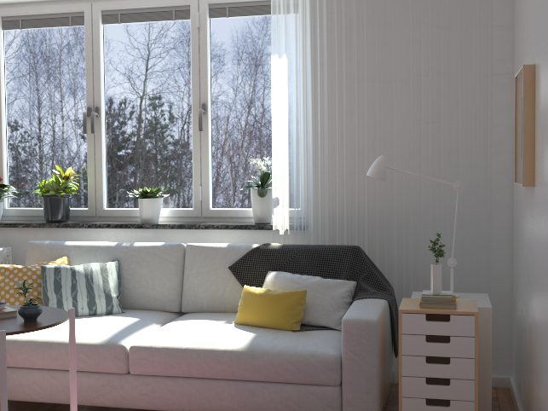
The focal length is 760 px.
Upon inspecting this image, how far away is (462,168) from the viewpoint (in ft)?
14.3

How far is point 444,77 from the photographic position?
14.2 ft

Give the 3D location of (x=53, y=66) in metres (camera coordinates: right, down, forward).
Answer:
(-1.53, -0.97, 5.23)

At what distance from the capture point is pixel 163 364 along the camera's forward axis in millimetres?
3655

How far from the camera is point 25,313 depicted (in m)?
3.04

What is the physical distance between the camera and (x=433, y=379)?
3.69 m

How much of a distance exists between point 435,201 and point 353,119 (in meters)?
0.67

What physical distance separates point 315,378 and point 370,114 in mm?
1661

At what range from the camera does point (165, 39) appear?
198 inches

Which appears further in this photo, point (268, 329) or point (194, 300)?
point (194, 300)

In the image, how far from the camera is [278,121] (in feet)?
15.0

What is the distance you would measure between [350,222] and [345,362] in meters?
1.20

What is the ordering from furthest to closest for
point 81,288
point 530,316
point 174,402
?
point 81,288, point 174,402, point 530,316

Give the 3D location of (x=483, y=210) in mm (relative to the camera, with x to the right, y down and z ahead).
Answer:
(1193, 27, 4303)

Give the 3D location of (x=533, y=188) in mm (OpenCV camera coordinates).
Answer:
(1136, -77, 3316)

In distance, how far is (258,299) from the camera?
392 cm

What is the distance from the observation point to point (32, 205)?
17.5 feet

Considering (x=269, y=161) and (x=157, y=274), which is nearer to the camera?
(x=157, y=274)

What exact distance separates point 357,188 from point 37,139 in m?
2.32

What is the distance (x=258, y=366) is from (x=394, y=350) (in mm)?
1020

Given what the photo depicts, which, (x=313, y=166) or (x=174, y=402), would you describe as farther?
(x=313, y=166)

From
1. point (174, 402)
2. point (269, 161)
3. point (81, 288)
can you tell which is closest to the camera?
point (174, 402)

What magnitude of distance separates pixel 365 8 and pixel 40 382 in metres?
2.73
